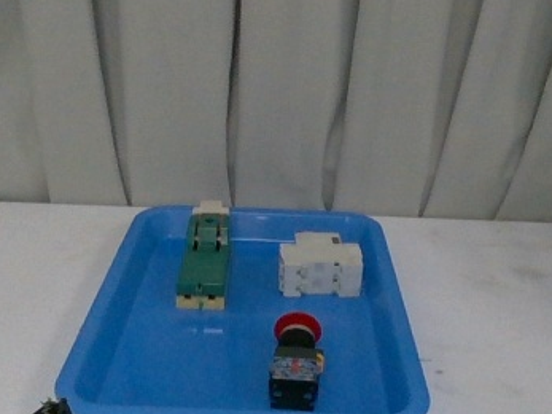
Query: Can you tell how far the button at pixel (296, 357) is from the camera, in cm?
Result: 45.9cm.
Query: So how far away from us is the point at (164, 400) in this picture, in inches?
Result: 18.4in.
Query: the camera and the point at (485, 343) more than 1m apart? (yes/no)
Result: No.
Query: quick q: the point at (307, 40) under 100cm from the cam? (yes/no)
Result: Yes.
